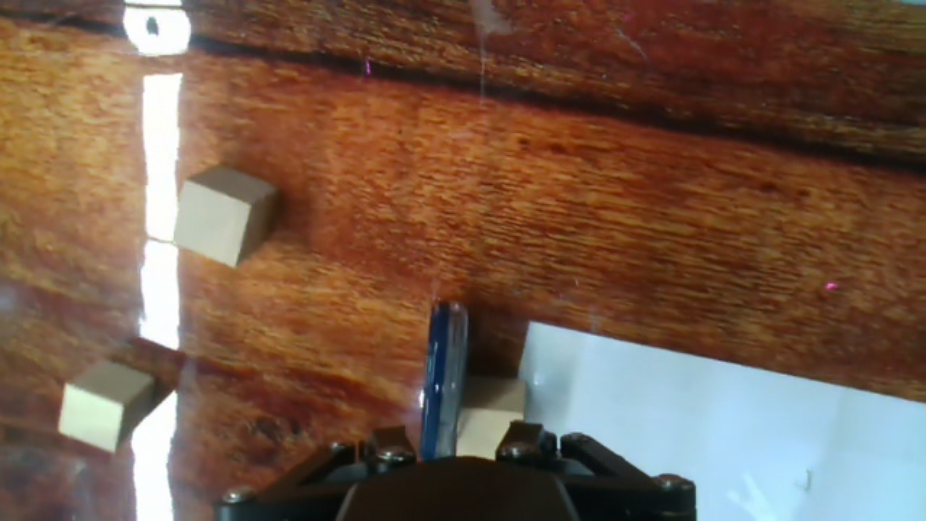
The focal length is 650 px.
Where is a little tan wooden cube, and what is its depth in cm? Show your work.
Pixel: (226, 197)
Edge pixels: (180, 197), (267, 231)
Size in pixels = √((267 - 180)² + (231 - 197)²) = 93 px
True size ≈ 4.0 cm
Depth = focal length · true size / size in pixels = 650 · 4.0 / 93 = 28.0 cm
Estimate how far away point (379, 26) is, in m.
0.27
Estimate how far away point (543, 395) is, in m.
0.32
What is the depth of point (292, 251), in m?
0.31
